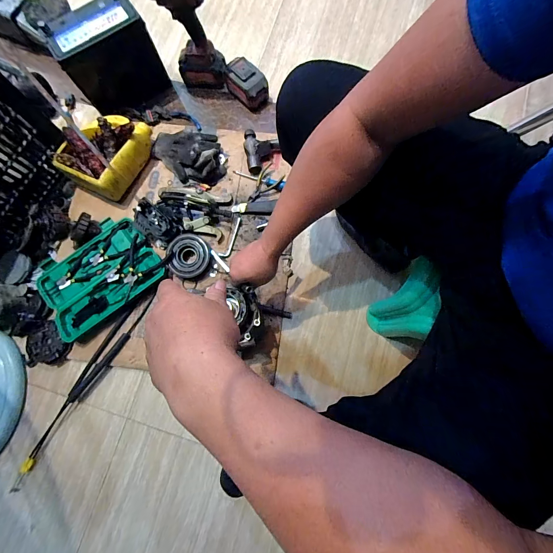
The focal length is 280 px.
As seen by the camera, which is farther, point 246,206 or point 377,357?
point 246,206

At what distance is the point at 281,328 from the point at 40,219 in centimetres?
69.7

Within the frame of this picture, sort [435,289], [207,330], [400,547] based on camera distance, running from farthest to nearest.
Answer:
[435,289], [207,330], [400,547]

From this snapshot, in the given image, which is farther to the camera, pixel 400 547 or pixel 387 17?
pixel 387 17

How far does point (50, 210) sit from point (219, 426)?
877mm

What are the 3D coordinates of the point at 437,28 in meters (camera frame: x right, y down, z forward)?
(0.125, -0.193, 0.221)

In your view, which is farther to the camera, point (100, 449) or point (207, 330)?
point (100, 449)

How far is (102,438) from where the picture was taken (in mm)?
690

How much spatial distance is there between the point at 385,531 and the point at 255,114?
0.972 m

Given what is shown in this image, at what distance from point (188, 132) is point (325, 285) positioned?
1.892ft

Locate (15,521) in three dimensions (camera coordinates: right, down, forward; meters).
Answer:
(-0.618, 0.579, 0.671)

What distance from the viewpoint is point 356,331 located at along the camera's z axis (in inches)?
28.12

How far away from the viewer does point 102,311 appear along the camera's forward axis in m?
0.710

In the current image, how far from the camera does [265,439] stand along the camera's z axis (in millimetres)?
163

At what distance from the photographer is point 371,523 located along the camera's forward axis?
0.471 ft

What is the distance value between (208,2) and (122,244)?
887 millimetres

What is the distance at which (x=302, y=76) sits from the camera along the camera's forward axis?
41.4 cm

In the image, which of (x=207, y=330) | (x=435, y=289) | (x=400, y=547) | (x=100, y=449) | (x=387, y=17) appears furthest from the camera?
(x=387, y=17)

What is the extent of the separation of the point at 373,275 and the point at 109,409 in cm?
74.7

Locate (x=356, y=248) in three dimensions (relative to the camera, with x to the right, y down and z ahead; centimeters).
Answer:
(21.3, -7.4, 75.8)

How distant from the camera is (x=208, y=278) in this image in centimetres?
75.3

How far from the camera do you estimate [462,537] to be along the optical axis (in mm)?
142

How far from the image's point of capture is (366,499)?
0.149 meters
